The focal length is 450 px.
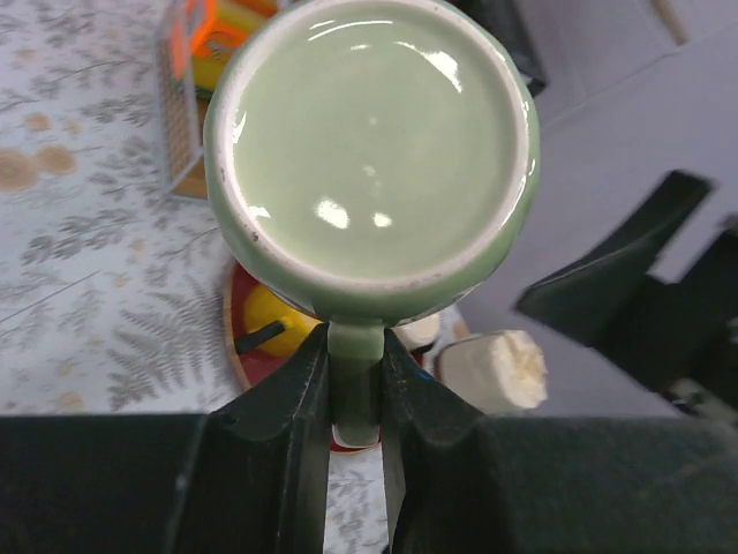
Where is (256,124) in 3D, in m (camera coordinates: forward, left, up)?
(0.102, 0.023, 0.036)

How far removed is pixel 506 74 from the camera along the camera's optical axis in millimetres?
101

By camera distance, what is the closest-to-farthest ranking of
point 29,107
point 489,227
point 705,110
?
point 489,227 → point 29,107 → point 705,110

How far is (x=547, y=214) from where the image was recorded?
66.7 cm

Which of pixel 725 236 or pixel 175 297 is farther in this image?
pixel 175 297

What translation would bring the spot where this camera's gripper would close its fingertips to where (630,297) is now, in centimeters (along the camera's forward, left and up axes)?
(8.6, -14.3, 1.0)

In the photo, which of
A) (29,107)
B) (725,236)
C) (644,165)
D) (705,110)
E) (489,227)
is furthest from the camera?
(644,165)

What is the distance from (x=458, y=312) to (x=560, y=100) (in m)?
0.35

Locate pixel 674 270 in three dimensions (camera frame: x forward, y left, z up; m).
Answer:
(0.598, -0.420, 0.014)

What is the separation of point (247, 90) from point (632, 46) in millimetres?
611

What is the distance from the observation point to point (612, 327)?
9.41 inches

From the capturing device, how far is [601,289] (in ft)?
0.70

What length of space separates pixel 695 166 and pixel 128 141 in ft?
2.15

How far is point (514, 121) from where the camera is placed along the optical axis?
10.0cm

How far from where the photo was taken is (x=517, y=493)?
30 mm

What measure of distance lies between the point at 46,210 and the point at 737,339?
0.49 m

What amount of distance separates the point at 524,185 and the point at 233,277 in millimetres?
418

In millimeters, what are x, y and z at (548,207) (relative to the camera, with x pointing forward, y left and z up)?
(663, -277, 109)

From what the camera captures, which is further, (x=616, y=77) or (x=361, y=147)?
(x=616, y=77)

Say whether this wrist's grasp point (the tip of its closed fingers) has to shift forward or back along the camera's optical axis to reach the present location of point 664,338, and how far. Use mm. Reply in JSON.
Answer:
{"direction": "forward", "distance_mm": 71}

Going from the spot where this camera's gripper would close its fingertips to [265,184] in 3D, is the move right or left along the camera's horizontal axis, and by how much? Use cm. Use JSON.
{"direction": "left", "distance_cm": 2.0}

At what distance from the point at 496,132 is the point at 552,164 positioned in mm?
605

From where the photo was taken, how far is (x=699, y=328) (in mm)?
212

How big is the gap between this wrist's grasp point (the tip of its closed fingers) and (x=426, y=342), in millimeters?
412

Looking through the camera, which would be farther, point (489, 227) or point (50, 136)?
point (50, 136)

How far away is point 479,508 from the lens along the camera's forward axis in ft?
0.11

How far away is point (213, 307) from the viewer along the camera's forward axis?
47.0 cm
